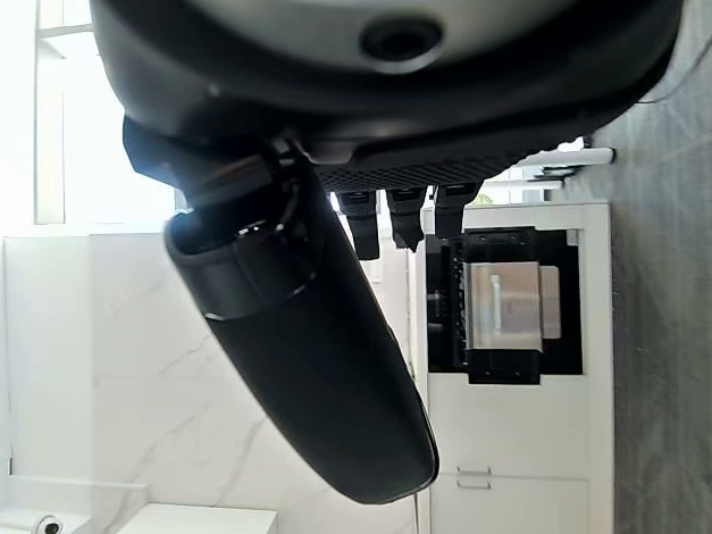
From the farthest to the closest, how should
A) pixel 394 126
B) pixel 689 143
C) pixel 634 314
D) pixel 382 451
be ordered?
pixel 634 314
pixel 689 143
pixel 382 451
pixel 394 126

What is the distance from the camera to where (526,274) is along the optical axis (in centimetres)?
109.6

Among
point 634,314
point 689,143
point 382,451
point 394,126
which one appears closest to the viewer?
point 394,126

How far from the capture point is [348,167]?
0.226 feet

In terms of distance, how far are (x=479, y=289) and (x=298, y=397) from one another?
1.122 metres

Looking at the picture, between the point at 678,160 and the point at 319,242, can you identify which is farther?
the point at 678,160

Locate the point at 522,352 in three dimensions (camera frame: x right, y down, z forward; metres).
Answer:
(0.540, 0.276, 1.088)

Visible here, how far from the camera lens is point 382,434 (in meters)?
0.083

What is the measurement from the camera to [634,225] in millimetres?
1185

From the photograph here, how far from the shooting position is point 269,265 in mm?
64

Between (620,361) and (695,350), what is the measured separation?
0.356 m

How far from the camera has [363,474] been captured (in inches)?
3.40

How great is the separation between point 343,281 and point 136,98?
46 mm

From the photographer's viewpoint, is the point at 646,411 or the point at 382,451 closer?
the point at 382,451

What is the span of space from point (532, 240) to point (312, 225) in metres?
1.207

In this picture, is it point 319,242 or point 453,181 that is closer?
point 319,242

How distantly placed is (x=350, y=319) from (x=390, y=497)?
0.194 ft

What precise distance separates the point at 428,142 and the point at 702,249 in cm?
126.2

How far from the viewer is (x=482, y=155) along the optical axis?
0.218 feet

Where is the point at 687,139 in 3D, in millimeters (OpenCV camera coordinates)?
(931, -359, 945)

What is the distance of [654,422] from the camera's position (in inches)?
43.09

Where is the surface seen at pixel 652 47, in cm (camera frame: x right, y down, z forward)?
(4.6, -3.4, 5.2)

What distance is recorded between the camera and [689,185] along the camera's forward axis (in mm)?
947
